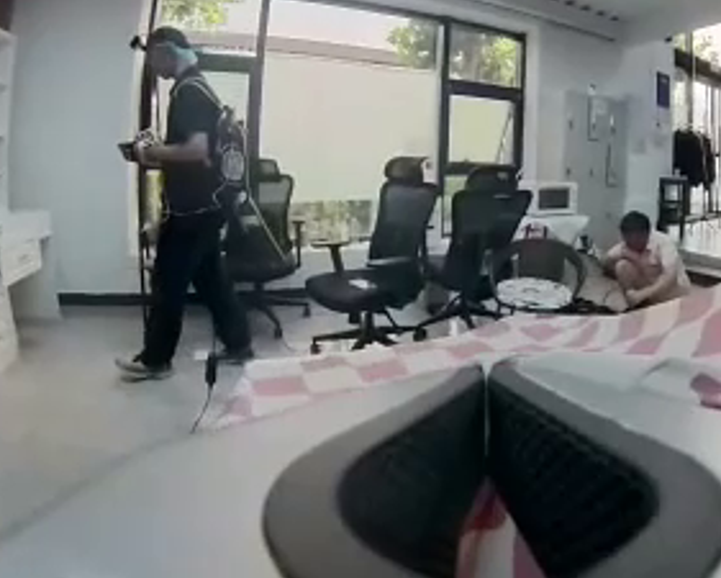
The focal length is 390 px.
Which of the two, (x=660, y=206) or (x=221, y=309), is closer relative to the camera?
(x=221, y=309)

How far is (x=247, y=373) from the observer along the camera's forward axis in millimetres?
730

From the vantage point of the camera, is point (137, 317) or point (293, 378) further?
point (137, 317)

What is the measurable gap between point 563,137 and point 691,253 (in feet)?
6.195

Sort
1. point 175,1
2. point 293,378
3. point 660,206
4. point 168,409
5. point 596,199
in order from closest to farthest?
point 293,378 → point 168,409 → point 175,1 → point 596,199 → point 660,206

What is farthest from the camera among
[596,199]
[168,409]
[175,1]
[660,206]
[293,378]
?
[660,206]

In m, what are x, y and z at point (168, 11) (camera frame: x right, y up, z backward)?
(-1.781, 2.132, -2.739)

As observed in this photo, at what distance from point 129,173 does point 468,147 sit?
10.056 feet

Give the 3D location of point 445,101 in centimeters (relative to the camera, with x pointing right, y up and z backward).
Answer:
(76.0, 181.2, -341.3)

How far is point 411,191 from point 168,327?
155.4 centimetres

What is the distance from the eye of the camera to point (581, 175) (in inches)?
124.11

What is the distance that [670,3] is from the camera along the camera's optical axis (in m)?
2.326

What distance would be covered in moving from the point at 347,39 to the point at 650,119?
3944 millimetres

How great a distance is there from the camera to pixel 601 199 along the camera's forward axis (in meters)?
3.282

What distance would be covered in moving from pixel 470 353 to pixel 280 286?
2674 millimetres

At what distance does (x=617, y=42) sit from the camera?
3.190 metres

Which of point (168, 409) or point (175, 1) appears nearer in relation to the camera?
point (168, 409)

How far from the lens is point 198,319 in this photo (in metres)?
2.977

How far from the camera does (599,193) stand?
3.263m

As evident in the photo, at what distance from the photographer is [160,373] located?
2291 millimetres

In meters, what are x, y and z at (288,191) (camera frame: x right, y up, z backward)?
(-0.551, 0.701, -2.914)

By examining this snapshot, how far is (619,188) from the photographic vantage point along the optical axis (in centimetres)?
330.0

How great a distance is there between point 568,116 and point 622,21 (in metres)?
1.853
